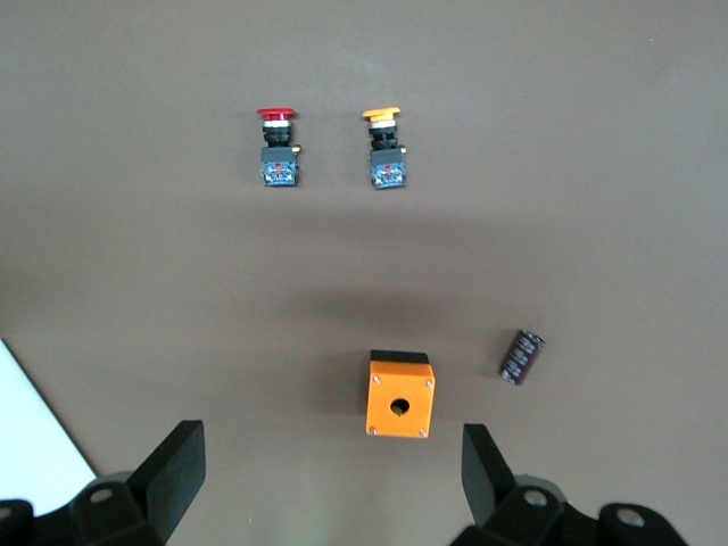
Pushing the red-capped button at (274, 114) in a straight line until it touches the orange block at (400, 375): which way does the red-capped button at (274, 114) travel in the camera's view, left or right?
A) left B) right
B) right
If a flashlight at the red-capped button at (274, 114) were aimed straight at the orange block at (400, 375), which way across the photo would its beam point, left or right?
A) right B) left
A) right
